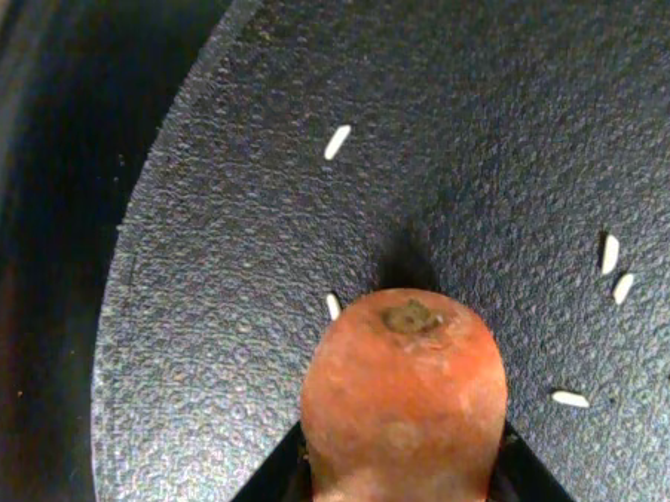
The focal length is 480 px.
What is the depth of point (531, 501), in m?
0.062
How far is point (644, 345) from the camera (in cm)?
9.5
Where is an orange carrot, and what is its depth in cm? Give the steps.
Position in the image: (406, 379)
Opposite edges: (302, 412), (504, 412)
Size in the image = 504 − 302 = 202 px
Physical size ≈ 3.2 cm
Distance from the camera = focal length × physical size ÷ size in the image = 480 × 3.2 ÷ 202 = 7.6 cm
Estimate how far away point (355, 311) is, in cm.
8.0
